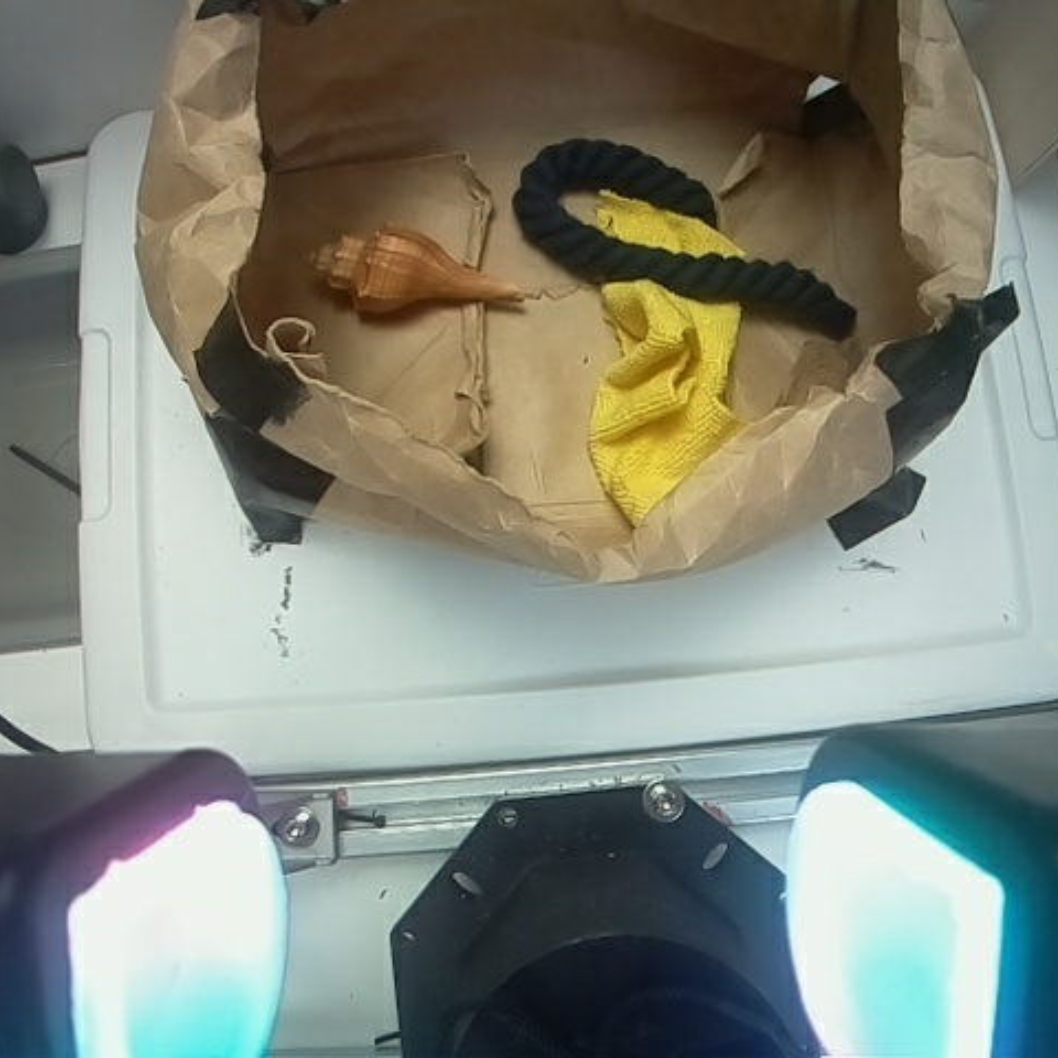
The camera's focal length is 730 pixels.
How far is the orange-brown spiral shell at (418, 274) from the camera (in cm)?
27.1
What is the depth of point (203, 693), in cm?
29.5
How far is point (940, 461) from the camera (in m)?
0.299
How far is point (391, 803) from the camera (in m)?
0.291
